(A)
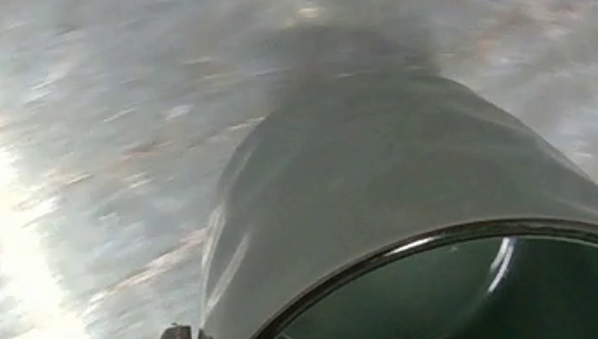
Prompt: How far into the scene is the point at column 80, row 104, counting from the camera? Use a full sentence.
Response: The scene depth at the point at column 80, row 104 is 23.0 centimeters.

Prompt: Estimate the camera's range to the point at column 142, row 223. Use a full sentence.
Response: The range from the camera to the point at column 142, row 223 is 24.2 centimeters.

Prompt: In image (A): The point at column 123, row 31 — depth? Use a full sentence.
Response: The range from the camera to the point at column 123, row 31 is 22.6 centimeters.

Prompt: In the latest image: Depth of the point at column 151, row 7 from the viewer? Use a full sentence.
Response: The distance from the camera to the point at column 151, row 7 is 22.5 centimeters.

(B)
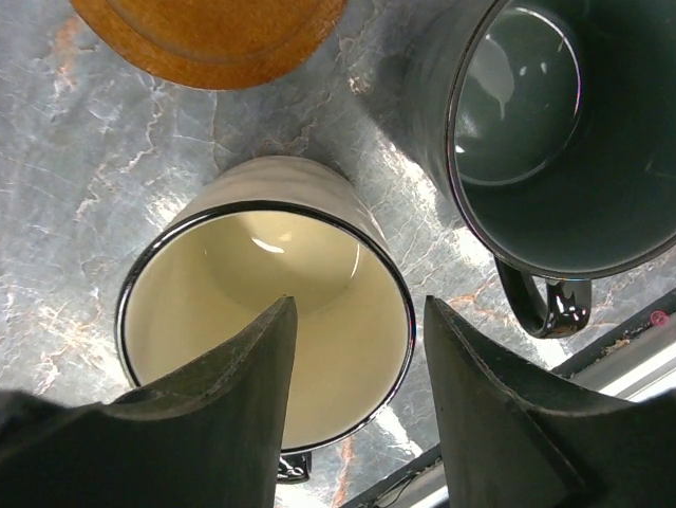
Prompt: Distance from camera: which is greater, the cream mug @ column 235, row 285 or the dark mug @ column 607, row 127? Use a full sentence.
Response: Comparing the cream mug @ column 235, row 285 with the dark mug @ column 607, row 127, the object at greater depth is the cream mug.

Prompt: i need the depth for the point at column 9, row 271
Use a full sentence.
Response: By my estimate, the point at column 9, row 271 is 21.6 centimeters from the camera.

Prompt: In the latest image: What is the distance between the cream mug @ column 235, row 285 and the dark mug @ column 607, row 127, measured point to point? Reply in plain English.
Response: Straight-line distance, the cream mug @ column 235, row 285 to the dark mug @ column 607, row 127: 16.9 centimeters.

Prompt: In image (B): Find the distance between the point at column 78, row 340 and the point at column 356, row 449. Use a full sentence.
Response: Taking depth into account, the point at column 78, row 340 and the point at column 356, row 449 are 16.2 centimeters apart.

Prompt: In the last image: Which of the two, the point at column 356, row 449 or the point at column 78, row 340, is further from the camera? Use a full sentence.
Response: Between the point at column 356, row 449 and the point at column 78, row 340, the one lying at greater depth is the point at column 356, row 449.

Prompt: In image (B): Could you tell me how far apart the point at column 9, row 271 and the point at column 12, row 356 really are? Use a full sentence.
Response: From the point at column 9, row 271 to the point at column 12, row 356 it is 4.8 centimeters.

